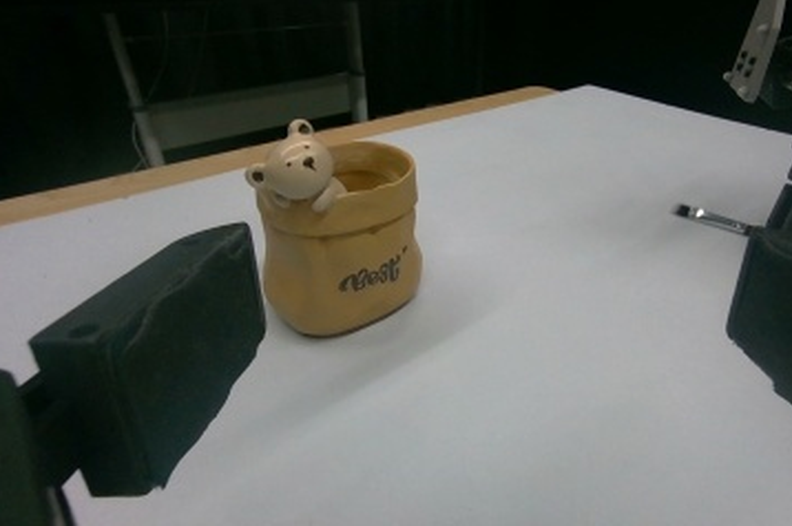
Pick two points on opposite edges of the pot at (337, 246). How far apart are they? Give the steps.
Physical span ≈ 7.2 cm
Opposite edges: (264, 232), (414, 220)
Span in the image = √((414 - 264)² + (232 - 220)²) = 150 px
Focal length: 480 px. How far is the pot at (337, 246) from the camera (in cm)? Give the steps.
Distance from the camera = focal length · physical span / span in the image = 480 · 7.2 / 150 = 23.0 cm
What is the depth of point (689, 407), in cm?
21.6
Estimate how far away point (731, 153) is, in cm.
49.7
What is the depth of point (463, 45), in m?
2.642
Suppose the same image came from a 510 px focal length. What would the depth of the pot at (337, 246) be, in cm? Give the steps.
Distance from the camera = focal length · physical span / span in the image = 510 · 7.2 / 150 = 24.5 cm
